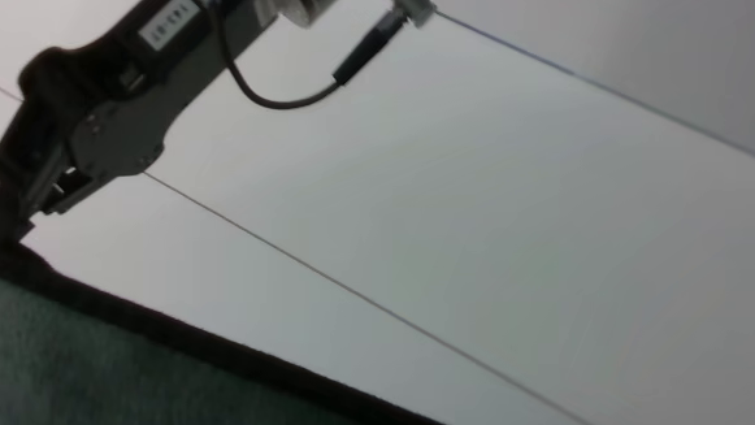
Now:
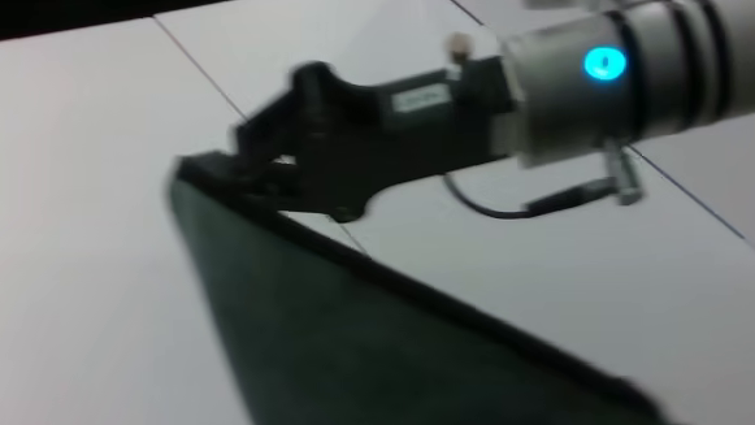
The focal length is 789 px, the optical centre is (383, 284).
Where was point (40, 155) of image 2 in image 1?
out of view
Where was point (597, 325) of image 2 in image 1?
[424, 182]
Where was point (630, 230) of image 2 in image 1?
[430, 78]
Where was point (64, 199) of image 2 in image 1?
out of view
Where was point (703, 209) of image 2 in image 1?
[492, 34]
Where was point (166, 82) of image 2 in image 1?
out of view
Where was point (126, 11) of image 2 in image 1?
out of view
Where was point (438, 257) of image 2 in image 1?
[252, 170]
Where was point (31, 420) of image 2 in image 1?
out of view
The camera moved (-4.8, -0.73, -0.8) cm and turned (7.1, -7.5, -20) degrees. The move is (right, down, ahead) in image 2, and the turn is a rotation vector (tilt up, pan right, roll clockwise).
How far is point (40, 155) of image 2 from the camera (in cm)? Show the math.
Match in image 1: out of view, so can't triangulate
Estimated depth ≈ 69.9 cm
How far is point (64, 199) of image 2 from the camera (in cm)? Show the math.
Match in image 1: out of view, so can't triangulate
Estimated depth ≈ 67.0 cm
